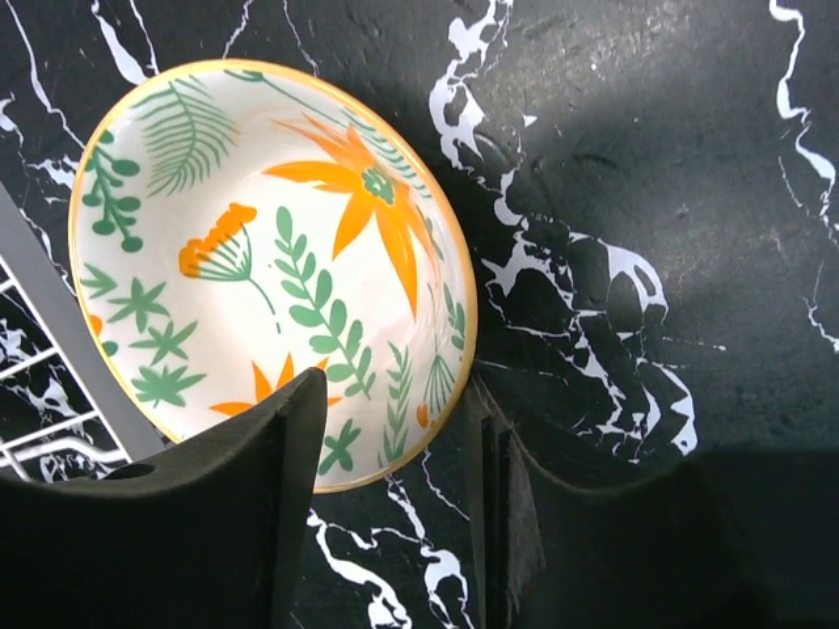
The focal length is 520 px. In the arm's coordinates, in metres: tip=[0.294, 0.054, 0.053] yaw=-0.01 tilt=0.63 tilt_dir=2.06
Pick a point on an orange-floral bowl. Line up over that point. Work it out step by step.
Orange-floral bowl: at (264, 236)
Going straight down, the gripper lands at: (409, 357)
Offset right in the picture ≈ -0.055 m
Offset up in the picture ≈ 0.033 m
Picture right, in the arm's axes = (cos(yaw), sin(yaw)) = (cos(-0.01), sin(-0.01)) = (1.000, -0.010)
Picture up, in the arm's axes = (-sin(yaw), cos(yaw)) = (0.010, 1.000)
Move = offset right × picture right + offset up × picture up = -0.055 × (1.000, -0.010) + 0.033 × (0.010, 1.000) = (-0.055, 0.034) m
New position = tip + move = (0.294, 0.054) + (-0.055, 0.034) = (0.239, 0.088) m
Length of the move = √((-0.055)² + 0.034²) = 0.065 m
Lined up before the move (within 0.02 m)? 0.065 ≥ 0.02, so no
